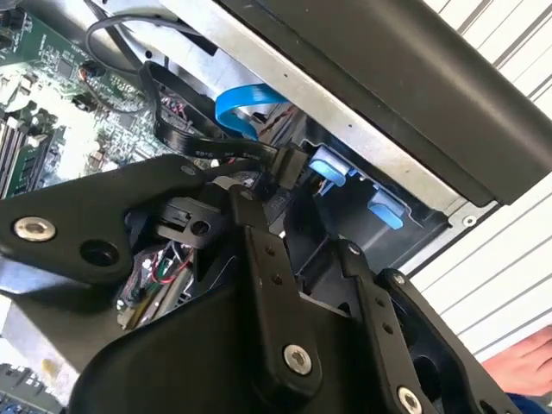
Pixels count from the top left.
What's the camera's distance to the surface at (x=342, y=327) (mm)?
90 mm

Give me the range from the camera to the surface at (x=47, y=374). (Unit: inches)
2.4 in

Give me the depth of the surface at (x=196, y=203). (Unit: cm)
10.9 cm

